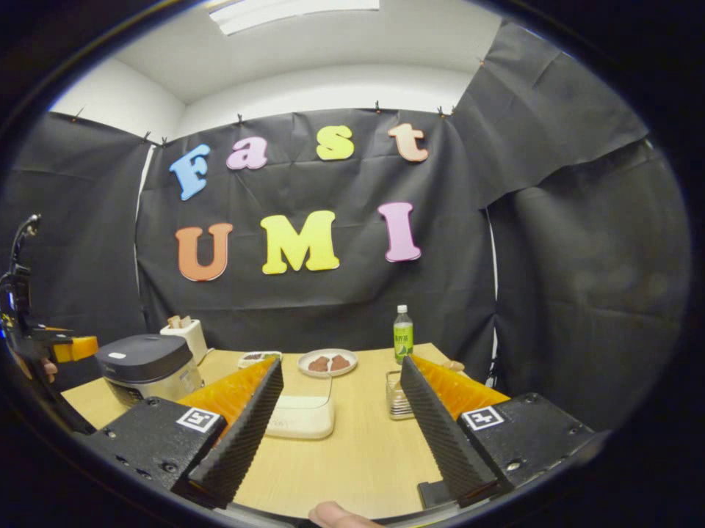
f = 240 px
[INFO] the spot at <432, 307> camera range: 1013mm.
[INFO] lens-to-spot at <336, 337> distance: 1014mm.
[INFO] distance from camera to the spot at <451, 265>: 1022mm.
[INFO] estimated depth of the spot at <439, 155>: 1062mm.
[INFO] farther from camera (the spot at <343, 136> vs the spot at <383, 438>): The spot at <343, 136>.
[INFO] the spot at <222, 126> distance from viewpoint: 1009mm.
